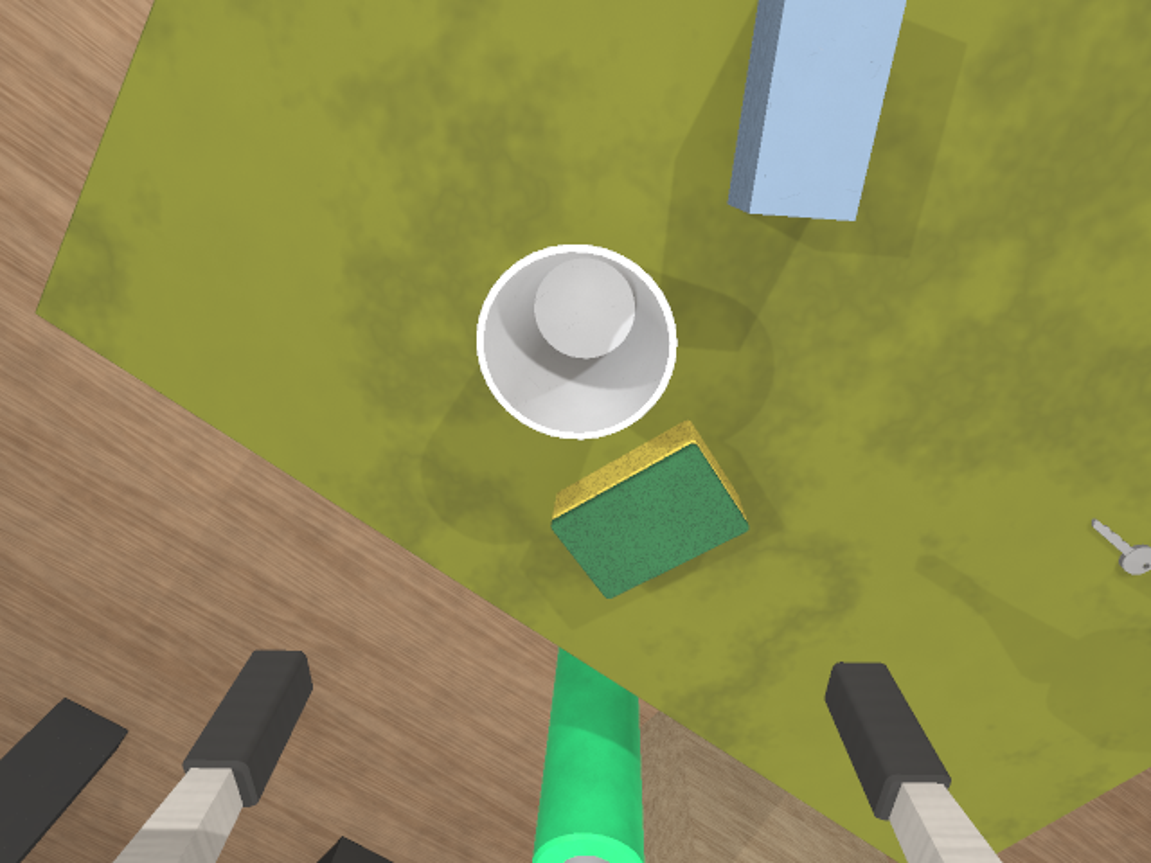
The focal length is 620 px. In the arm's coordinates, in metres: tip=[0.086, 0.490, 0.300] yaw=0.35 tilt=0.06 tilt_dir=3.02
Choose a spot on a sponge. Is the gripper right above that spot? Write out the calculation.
Sponge: pixel (648, 511)
Going straight down, the gripper lands at: (604, 307)
Offset right in the picture: about 0.028 m
Offset up in the picture: about -0.102 m
Picture right, in the arm's axes = (cos(yaw), sin(yaw)) = (cos(0.35), sin(0.35)) = (0.939, 0.343)
Picture up, in the arm's axes = (-sin(yaw), cos(yaw)) = (-0.343, 0.939)
Move = offset right * picture right + offset up * picture up = 0.028 * (0.939, 0.343) + (-0.102) * (-0.343, 0.939) = (0.061, -0.086) m
Goal = tip + move = (0.086, 0.490) + (0.061, -0.086) = (0.147, 0.404) m
Distance to move = sqrt(0.061^2 + (-0.086)^2) = 0.105 m
Lined up (within 0.02 m)? 0.105 >= 0.02, so no
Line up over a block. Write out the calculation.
Block: pixel (811, 105)
Going straight down, the gripper lands at: (604, 307)
Offset right in the picture: about 0.077 m
Offset up in the picture: about 0.093 m
Picture right, in the arm's axes = (cos(yaw), sin(yaw)) = (cos(0.35), sin(0.35)) = (0.939, 0.343)
Picture up, in the arm's axes = (-sin(yaw), cos(yaw)) = (-0.343, 0.939)
Move = offset right * picture right + offset up * picture up = 0.077 * (0.939, 0.343) + 0.093 * (-0.343, 0.939) = (0.040, 0.114) m
Goal = tip + move = (0.086, 0.490) + (0.040, 0.114) = (0.126, 0.604) m
Distance to move = sqrt(0.040^2 + 0.114^2) = 0.121 m
Lined up to begin with (within 0.02 m)? 0.121 >= 0.02, so no
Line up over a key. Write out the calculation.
Key: pixel (1130, 556)
Going straight down, the gripper lands at: (604, 307)
Offset right in the picture: about 0.315 m
Offset up in the picture: about -0.136 m
Picture right, in the arm's axes = (cos(yaw), sin(yaw)) = (cos(0.35), sin(0.35)) = (0.939, 0.343)
Picture up, in the arm's axes = (-sin(yaw), cos(yaw)) = (-0.343, 0.939)
Move = offset right * picture right + offset up * picture up = 0.315 * (0.939, 0.343) + (-0.136) * (-0.343, 0.939) = (0.342, -0.020) m
Goal = tip + move = (0.086, 0.490) + (0.342, -0.020) = (0.428, 0.470) m
Distance to move = sqrt(0.342^2 + (-0.020)^2) = 0.343 m
Lined up to begin with (within 0.02 m)? 0.343 >= 0.02, so no
